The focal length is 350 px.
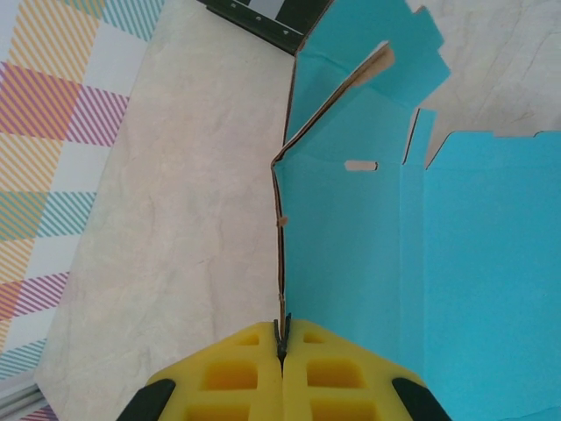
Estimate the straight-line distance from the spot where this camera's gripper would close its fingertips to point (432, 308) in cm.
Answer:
21.4

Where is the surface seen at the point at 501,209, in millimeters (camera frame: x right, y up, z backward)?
(184, 2, -278)

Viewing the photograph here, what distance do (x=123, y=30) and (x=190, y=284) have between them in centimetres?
36.7

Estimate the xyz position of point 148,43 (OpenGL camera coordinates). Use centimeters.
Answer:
(-19.1, 25.1, -51.0)

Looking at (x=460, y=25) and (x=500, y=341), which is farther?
(x=460, y=25)

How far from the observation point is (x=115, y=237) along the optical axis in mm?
571

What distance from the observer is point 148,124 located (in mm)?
519

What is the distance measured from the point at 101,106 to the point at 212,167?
0.681 feet

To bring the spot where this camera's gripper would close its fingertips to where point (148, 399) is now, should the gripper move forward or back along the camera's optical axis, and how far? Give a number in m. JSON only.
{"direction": "back", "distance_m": 0.036}

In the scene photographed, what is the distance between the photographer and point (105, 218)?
0.582 m

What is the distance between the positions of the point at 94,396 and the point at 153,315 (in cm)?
24.4

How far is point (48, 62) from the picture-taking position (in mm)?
429

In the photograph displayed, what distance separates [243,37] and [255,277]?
0.301m

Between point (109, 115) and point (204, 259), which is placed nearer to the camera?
point (204, 259)

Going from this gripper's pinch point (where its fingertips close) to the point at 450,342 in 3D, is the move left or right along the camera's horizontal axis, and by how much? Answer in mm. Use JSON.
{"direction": "right", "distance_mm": 133}

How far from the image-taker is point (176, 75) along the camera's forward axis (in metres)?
0.486

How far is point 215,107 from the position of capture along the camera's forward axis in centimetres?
45.4

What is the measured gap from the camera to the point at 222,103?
0.448 metres

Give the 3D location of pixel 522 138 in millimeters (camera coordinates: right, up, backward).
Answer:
(208, 62, -287)

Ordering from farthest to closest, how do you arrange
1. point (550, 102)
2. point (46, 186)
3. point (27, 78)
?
point (46, 186) → point (27, 78) → point (550, 102)

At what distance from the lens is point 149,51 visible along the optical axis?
0.511m

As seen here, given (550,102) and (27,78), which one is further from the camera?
(27,78)

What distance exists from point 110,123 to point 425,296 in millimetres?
508

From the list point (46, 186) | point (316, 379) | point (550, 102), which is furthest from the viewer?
point (46, 186)

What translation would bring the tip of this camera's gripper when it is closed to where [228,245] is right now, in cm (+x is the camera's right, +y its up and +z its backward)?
(-6.5, -0.9, -36.1)

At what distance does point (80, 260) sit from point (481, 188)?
0.638m

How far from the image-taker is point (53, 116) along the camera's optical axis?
468 mm
